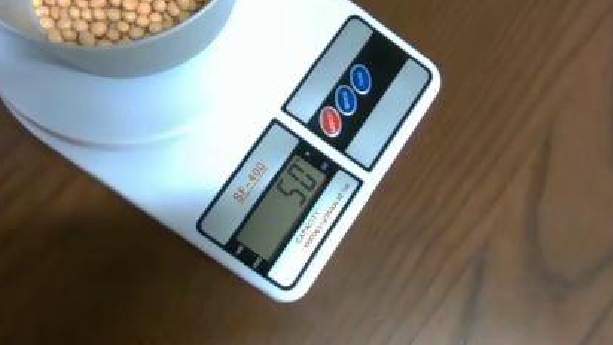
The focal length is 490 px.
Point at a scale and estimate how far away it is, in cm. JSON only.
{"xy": [246, 142], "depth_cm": 23.6}
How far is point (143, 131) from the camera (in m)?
0.219
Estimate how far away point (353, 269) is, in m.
0.249
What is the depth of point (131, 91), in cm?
21.7
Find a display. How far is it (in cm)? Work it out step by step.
Position in the image: (292, 194)
Edge pixels: (252, 249), (311, 165)
Span in the image = √((311 − 252)² + (249 − 165)²) = 103 px
Actual span ≈ 5.1 cm
Depth = focal length × actual span / span in the image = 490 × 5.1 / 103 = 24.3 cm
